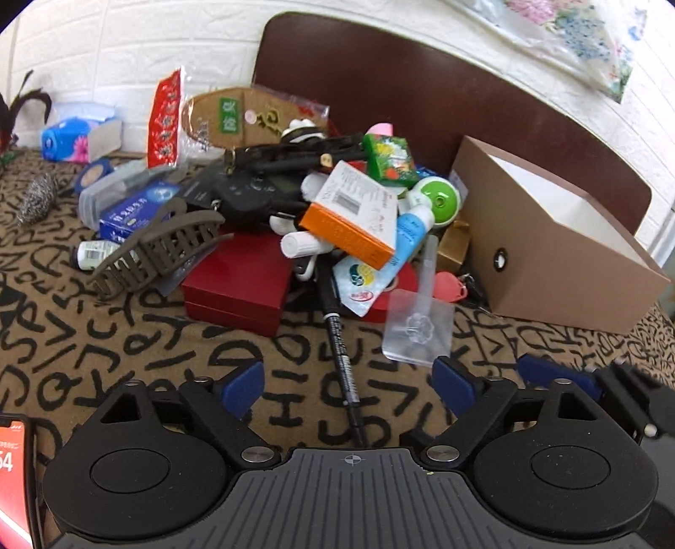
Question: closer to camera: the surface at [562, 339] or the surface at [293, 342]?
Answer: The surface at [293, 342]

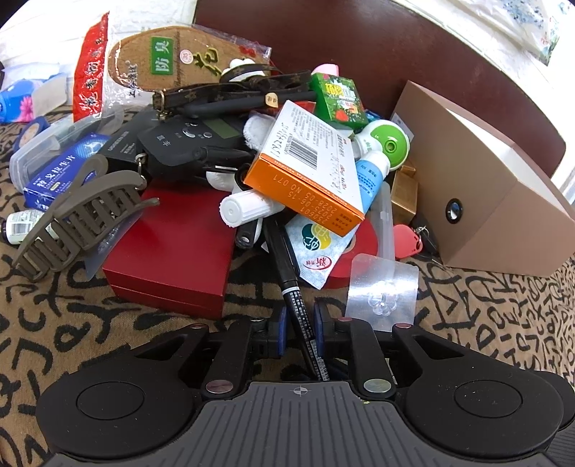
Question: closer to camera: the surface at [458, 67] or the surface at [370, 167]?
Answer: The surface at [370, 167]

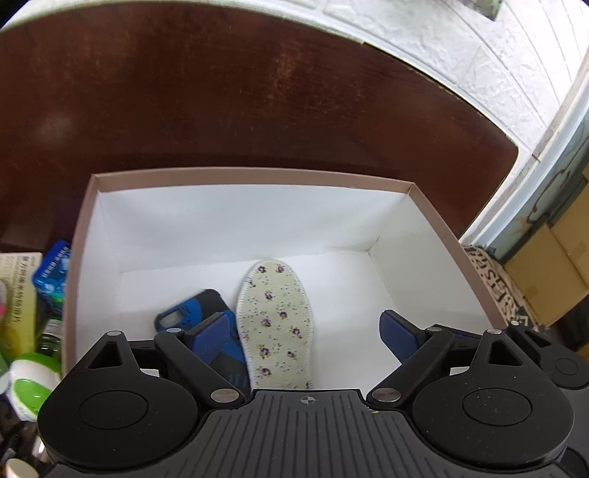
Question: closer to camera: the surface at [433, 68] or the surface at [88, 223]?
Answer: The surface at [88, 223]

